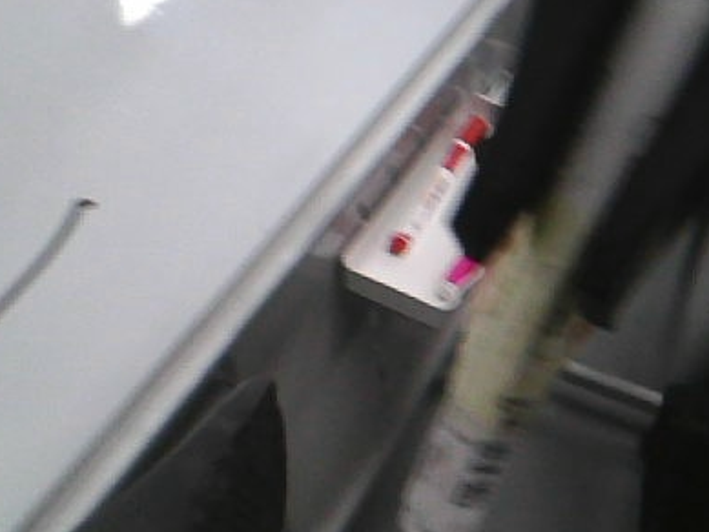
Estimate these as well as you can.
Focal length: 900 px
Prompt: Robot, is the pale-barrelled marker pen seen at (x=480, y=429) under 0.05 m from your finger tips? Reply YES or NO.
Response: YES

